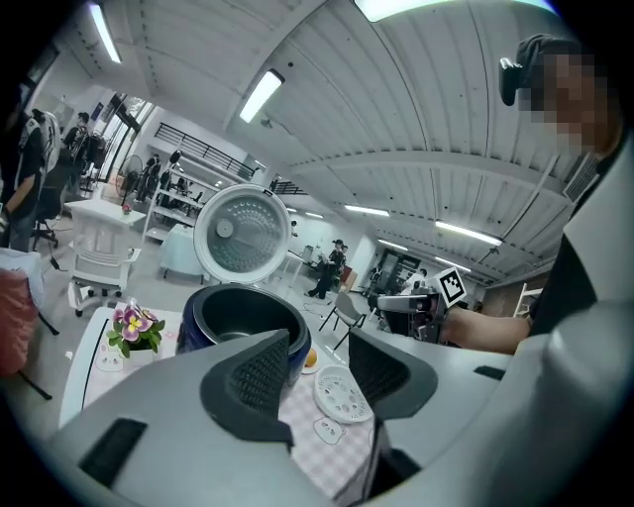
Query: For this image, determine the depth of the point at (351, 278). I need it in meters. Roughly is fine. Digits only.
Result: 4.9
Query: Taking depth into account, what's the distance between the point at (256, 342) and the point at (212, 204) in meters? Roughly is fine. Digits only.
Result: 0.3
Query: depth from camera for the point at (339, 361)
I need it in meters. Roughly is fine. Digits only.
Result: 1.8
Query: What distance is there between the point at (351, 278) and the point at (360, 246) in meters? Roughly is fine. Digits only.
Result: 1.1
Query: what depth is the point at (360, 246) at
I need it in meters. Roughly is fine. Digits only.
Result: 4.9
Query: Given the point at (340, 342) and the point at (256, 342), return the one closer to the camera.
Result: point at (256, 342)
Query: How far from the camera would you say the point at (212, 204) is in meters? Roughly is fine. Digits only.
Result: 0.3
